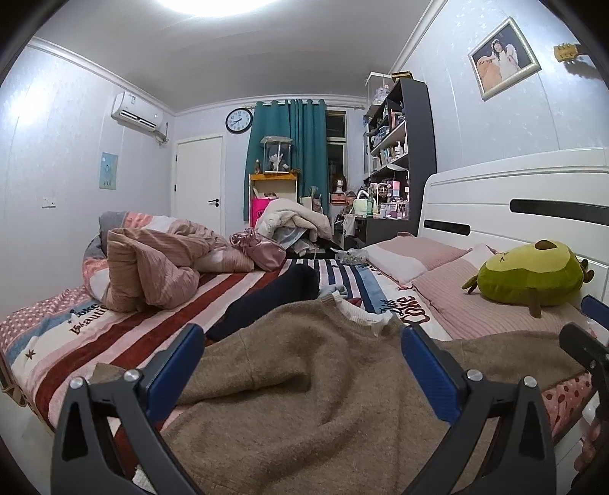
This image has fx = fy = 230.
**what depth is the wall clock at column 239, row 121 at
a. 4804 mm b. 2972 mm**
b

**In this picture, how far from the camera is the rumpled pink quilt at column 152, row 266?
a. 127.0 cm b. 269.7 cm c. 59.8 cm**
c

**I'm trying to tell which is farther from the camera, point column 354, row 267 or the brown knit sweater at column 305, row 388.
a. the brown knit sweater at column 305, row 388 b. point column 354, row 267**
b

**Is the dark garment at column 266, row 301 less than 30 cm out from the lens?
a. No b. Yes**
a

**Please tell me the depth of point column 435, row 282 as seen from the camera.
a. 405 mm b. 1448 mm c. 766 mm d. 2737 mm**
c

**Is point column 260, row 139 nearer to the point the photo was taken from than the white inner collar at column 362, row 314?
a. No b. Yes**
a

